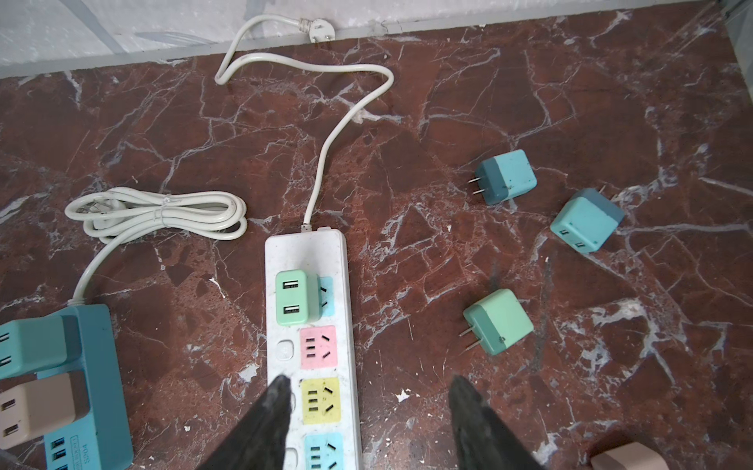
(1) Answer right or left: which side of the green plug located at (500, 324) is the gripper on in the image?
Solution: left
(2) Say whether the green plug appears up or down from the white power strip in the image.
Solution: up
(3) The white power strip is fixed in place; which horizontal direction should the green plug be shifted to reach it?
Solution: left
